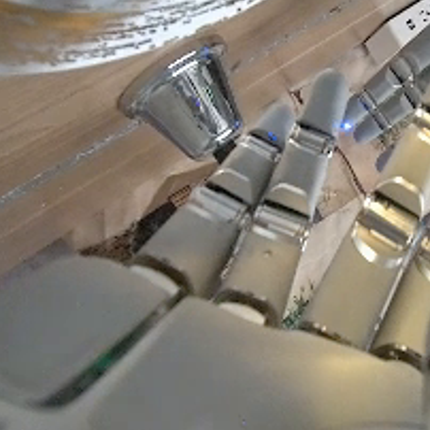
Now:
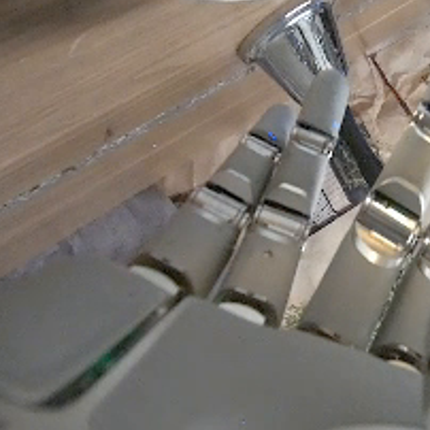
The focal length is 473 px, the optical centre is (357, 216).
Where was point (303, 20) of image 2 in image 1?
[188, 71]
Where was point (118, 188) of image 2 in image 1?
[10, 249]
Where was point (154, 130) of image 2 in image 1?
[35, 191]
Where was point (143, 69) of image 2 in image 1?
out of view
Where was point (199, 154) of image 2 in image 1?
[110, 203]
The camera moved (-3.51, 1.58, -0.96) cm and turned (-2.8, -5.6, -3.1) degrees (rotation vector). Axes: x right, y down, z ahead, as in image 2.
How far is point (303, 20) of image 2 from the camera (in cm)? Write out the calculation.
Match in image 1: (188, 71)
Lens distortion: small, but non-square pixels can throw off triangulation
Depth by eye ~ 29.2 cm
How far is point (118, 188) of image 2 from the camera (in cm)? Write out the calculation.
Match in image 1: (10, 249)
Lens distortion: small
Corrected for the turn = (10, 249) rotated by (2.8, 5.6, 3.1) degrees = (76, 208)
Parallax in x = 76 - 118 = -42 px
Pixels from centre = 76 - 357 = -281 px
Depth = (focal length * move right - pixels from centre * move ahead) / parallax = (473 * (-3.51) - (-281) * (-0.96)) / (-42) = (-1660.23 - 269.76) / (-42) = -1929.99 / (-42) = 46.0 cm
